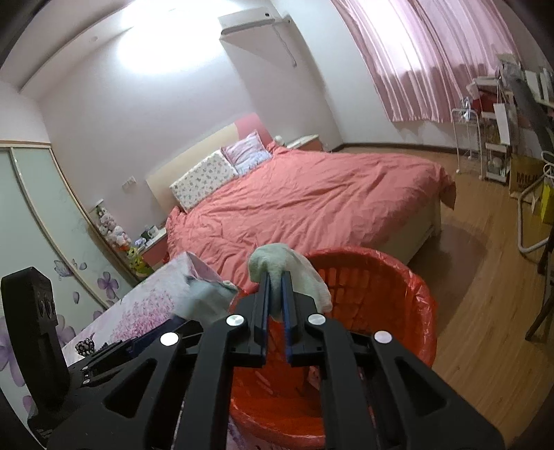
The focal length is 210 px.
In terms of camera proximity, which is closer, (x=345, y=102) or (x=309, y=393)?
(x=309, y=393)

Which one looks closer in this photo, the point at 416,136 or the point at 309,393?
the point at 309,393

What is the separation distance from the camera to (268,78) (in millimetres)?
2171

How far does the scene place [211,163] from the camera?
6.640 feet

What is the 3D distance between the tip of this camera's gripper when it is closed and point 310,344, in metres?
0.064

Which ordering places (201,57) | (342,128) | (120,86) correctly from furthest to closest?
(342,128) → (201,57) → (120,86)

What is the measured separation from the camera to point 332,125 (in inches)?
106.33

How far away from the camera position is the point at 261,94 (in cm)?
220.5

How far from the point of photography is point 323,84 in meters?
2.394

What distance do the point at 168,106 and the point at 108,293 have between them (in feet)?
6.558

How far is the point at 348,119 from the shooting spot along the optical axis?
248.5 cm

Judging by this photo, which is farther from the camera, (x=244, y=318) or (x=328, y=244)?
(x=328, y=244)

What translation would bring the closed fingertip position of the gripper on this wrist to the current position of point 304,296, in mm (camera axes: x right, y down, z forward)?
(12, -3, -31)

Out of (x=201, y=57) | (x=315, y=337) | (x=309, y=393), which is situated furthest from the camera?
(x=201, y=57)

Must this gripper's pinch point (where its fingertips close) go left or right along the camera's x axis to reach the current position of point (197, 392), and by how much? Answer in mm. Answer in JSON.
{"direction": "left", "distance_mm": 23}

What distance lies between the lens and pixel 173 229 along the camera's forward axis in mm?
1641

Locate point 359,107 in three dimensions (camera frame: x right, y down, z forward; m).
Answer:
(1.010, -1.454, 2.185)

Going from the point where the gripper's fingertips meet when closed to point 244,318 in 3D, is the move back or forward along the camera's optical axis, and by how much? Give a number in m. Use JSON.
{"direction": "back", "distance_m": 0.052}

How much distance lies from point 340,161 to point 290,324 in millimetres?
1296

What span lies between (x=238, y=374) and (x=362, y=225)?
0.596m

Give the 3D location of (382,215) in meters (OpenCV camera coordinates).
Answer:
(0.363, -0.036, 0.680)

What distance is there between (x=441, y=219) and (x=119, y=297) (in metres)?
2.713

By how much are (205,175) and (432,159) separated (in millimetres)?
2249

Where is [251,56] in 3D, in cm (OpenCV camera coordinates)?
(-31.4, -208.6, 200.3)

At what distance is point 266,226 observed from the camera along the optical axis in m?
1.003

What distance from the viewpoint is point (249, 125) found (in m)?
2.190

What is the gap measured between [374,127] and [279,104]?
3.941 feet
